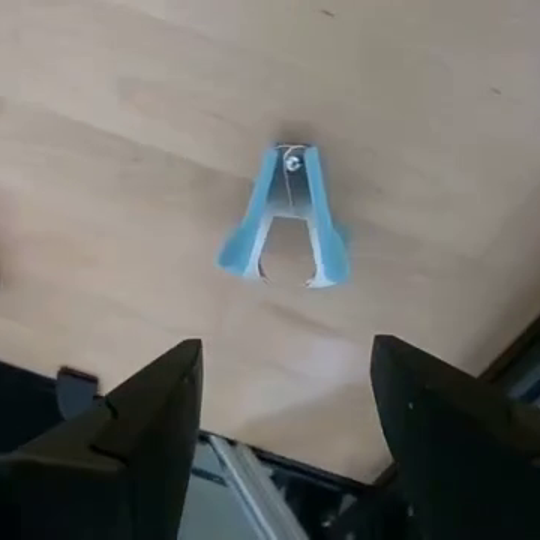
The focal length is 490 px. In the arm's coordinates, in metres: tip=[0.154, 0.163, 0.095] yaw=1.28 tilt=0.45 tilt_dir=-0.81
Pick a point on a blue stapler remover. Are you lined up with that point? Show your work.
Blue stapler remover: at (320, 204)
Spot straight below the gripper: (330, 145)
Offset right in the picture ≈ 0.000 m
Offset up in the picture ≈ -0.014 m
Picture right, in the arm's axes = (cos(yaw), sin(yaw)) = (cos(1.28), sin(1.28)) = (0.287, 0.958)
Picture up, in the arm's axes = (-sin(yaw), cos(yaw)) = (-0.958, 0.287)
Move = offset right × picture right + offset up × picture up = 0.000 × (0.287, 0.958) + (-0.014) × (-0.958, 0.287) = (0.013, -0.004) m
Target = tip + move = (0.154, 0.163) + (0.013, -0.004) = (0.167, 0.159) m
Distance to move = √(0.013² + (-0.004)²) = 0.014 m
Lined up (within 0.02 m)? 0.014 < 0.02, so yes
